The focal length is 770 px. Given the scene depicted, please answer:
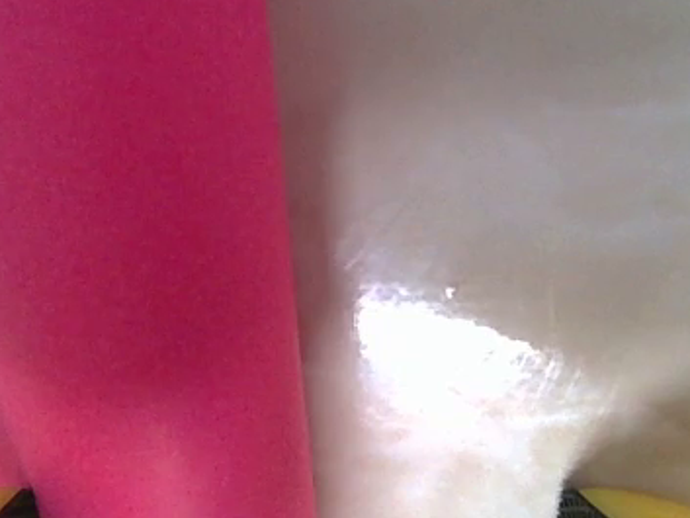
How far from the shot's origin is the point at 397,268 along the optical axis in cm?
8.3

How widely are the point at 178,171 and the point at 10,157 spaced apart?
0.061 feet

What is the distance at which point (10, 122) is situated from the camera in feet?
0.25

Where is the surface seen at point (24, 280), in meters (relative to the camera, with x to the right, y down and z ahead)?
(-0.036, 0.002, 0.085)

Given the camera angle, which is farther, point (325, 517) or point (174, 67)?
point (325, 517)

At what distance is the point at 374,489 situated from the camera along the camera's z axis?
0.327 feet

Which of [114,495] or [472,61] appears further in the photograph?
[114,495]

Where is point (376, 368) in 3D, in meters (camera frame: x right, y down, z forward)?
(0.004, 0.013, 0.090)

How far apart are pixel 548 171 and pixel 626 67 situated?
0.038ft

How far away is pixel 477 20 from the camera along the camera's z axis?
69 millimetres

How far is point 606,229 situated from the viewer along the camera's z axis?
76 millimetres

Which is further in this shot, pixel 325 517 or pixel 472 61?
pixel 325 517

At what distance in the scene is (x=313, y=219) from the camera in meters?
0.08

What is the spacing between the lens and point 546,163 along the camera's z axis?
7.4 centimetres

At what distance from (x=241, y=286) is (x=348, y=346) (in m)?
0.01

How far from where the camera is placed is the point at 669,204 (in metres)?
0.07

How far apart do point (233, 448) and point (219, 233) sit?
0.03 meters

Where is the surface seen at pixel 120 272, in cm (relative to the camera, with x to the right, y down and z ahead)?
(-2.4, 0.1, 8.1)

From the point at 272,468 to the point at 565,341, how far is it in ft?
0.12

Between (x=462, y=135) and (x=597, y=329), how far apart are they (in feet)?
0.08

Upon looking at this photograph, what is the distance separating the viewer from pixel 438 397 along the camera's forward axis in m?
0.09
